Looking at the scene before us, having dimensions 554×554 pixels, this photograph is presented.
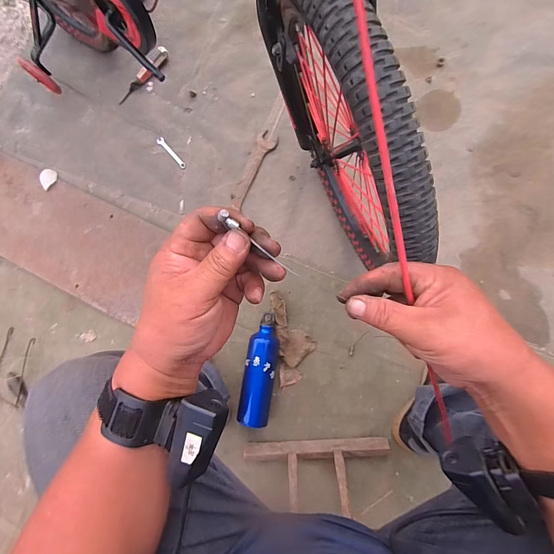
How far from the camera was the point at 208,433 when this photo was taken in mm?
233

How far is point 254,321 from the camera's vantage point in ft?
2.526

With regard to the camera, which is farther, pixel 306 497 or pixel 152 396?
pixel 306 497

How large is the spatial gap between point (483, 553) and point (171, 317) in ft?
1.196

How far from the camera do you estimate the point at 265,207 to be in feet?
2.589

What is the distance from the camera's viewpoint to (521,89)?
0.770 m

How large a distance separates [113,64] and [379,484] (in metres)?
1.236

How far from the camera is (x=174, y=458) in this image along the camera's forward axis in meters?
0.243

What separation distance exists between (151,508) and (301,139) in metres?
0.497

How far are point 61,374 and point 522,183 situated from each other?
0.944 metres

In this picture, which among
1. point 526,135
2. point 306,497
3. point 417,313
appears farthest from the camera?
point 526,135

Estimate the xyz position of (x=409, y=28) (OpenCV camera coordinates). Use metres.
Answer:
(0.323, -0.607, 0.779)

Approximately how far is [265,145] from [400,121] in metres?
0.576

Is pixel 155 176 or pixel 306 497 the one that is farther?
pixel 155 176

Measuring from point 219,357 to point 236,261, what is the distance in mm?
579

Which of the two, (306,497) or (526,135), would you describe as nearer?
(306,497)

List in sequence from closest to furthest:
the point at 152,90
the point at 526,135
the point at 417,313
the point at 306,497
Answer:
the point at 417,313 < the point at 306,497 < the point at 526,135 < the point at 152,90

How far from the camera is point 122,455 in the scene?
0.236 m

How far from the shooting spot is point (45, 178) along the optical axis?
828mm

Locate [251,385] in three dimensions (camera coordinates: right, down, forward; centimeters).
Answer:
(-5.7, 24.2, 71.0)

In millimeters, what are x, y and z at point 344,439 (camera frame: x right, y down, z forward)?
(149, 362, 718)

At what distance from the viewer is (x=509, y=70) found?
2.532 ft

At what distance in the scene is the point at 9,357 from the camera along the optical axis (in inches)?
32.87
